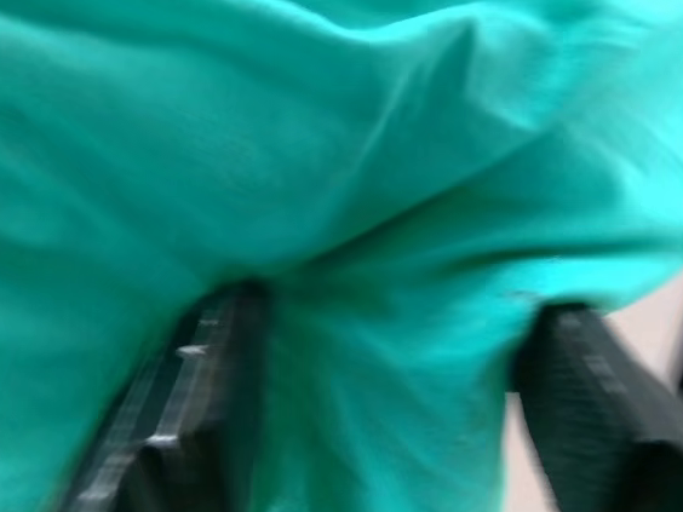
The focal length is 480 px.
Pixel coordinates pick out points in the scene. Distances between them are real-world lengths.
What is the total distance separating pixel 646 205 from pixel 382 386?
5.7 centimetres

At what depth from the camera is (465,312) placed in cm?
8.1

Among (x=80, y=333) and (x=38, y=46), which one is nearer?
(x=38, y=46)

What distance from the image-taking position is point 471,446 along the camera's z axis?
0.283ft

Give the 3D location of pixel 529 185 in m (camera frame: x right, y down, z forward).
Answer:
(0.031, -0.012, 0.079)

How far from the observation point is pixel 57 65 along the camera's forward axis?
0.060 meters

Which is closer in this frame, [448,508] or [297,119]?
[297,119]

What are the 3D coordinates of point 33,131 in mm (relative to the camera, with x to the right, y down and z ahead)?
(-43, -17, 64)

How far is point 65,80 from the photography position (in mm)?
61

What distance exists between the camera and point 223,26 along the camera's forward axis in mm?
63

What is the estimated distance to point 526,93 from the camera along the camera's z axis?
7.2 centimetres

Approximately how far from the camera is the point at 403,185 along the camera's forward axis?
3.03 inches

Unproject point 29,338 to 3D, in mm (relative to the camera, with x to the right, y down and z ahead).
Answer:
(-52, 14, 78)

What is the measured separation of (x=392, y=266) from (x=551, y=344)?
2.8 centimetres

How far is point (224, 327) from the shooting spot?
0.233ft

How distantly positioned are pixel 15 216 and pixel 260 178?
38mm

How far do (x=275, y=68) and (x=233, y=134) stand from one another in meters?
0.011

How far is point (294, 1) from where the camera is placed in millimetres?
65

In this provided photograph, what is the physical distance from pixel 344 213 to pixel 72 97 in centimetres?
4.3

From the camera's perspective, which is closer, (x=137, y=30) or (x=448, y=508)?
(x=137, y=30)

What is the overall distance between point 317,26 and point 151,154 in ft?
0.097
